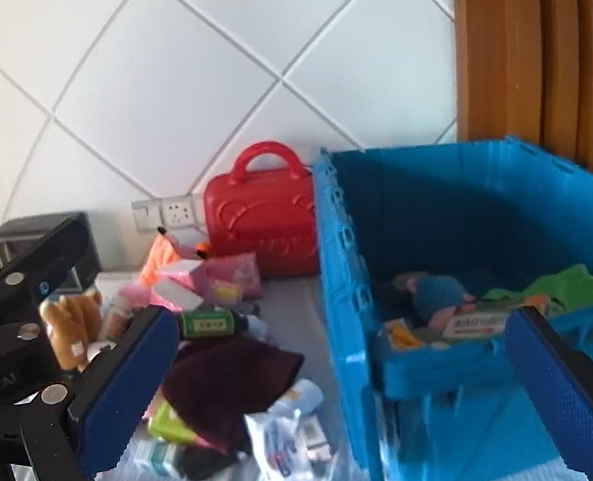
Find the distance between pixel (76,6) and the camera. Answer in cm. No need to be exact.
72 cm
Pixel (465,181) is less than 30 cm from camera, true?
No
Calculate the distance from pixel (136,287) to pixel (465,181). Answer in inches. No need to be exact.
27 in
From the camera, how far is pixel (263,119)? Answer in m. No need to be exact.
0.90 m
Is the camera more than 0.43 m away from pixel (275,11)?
Yes
